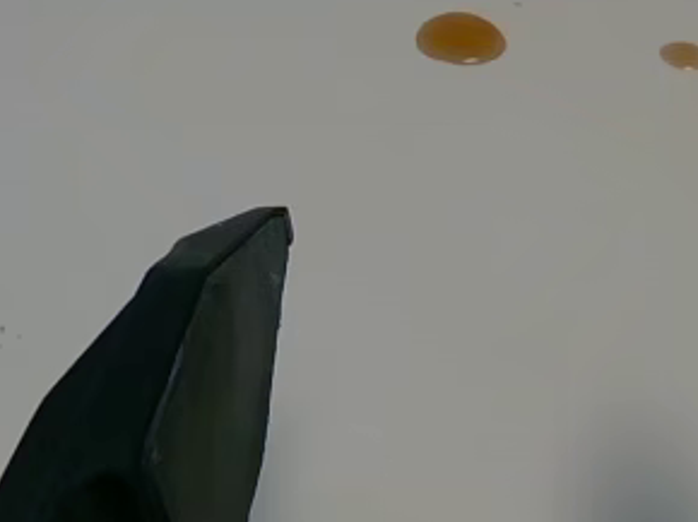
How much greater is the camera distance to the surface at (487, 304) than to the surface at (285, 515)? Approximately 3.2 cm
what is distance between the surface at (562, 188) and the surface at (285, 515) Approximately 10.5 cm
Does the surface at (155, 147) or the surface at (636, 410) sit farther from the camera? The surface at (155, 147)
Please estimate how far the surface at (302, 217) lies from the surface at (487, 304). Approximately 4.9 cm
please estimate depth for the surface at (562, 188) Approximately 22.9 cm
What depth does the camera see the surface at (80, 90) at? Approximately 26.2 cm
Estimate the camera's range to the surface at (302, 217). Approximately 22.5 cm
